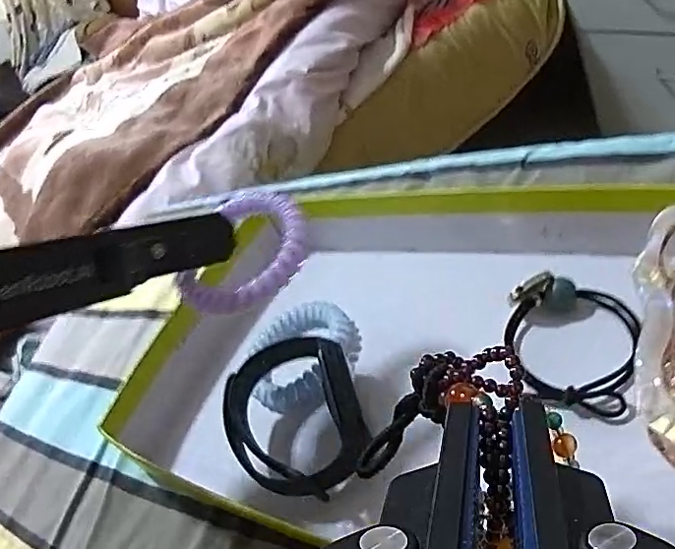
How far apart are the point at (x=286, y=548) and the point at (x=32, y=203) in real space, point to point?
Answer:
888 millimetres
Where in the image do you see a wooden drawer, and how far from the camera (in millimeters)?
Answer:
not in frame
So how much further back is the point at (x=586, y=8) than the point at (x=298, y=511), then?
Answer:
650 millimetres
